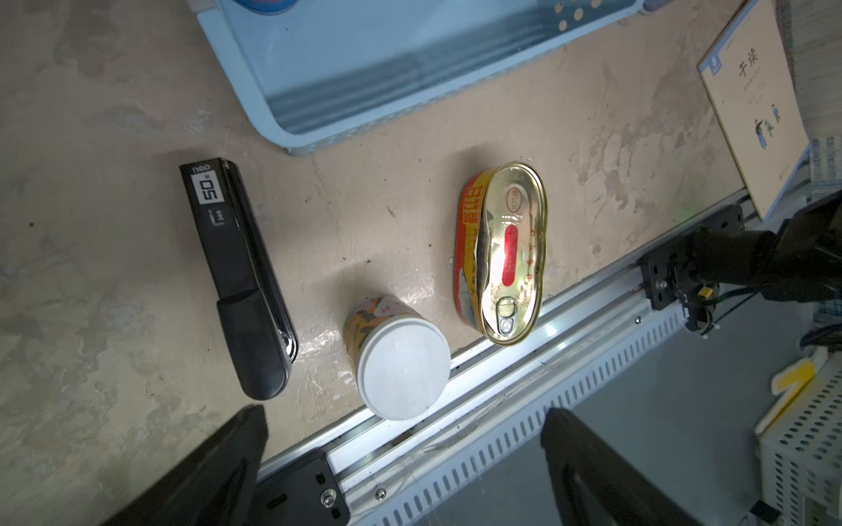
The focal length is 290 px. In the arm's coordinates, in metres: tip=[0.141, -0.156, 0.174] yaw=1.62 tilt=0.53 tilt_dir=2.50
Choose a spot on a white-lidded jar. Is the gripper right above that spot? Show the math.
White-lidded jar: pixel (399, 349)
Going straight down, the gripper lands at: (340, 307)
Error right in the picture ≈ 0.026 m
Error up in the picture ≈ -0.011 m
Picture right, in the arm's axes = (cos(yaw), sin(yaw)) = (cos(1.62), sin(1.62)) = (-0.049, 0.999)
Picture up, in the arm's axes = (-sin(yaw), cos(yaw)) = (-0.999, -0.049)
Move = error right * picture right + error up * picture up = 0.026 * (-0.049, 0.999) + (-0.011) * (-0.999, -0.049) = (0.010, 0.027) m
Target = tip + move = (0.141, -0.156) + (0.010, 0.027) = (0.151, -0.129) m
Distance to move = sqrt(0.010^2 + 0.027^2) = 0.029 m
Lined up (within 0.02 m)? 0.029 >= 0.02, so no
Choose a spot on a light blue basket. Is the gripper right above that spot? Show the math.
Light blue basket: pixel (334, 66)
Going straight down, the gripper lands at: (340, 307)
Error right in the picture ≈ -0.002 m
Error up in the picture ≈ 0.178 m
Picture right, in the arm's axes = (cos(yaw), sin(yaw)) = (cos(1.62), sin(1.62)) = (-0.049, 0.999)
Picture up, in the arm's axes = (-sin(yaw), cos(yaw)) = (-0.999, -0.049)
Move = error right * picture right + error up * picture up = -0.002 * (-0.049, 0.999) + 0.178 * (-0.999, -0.049) = (-0.178, -0.011) m
Target = tip + move = (0.141, -0.156) + (-0.178, -0.011) = (-0.037, -0.167) m
Distance to move = sqrt((-0.178)^2 + (-0.011)^2) = 0.178 m
Lined up (within 0.02 m)? 0.178 >= 0.02, so no
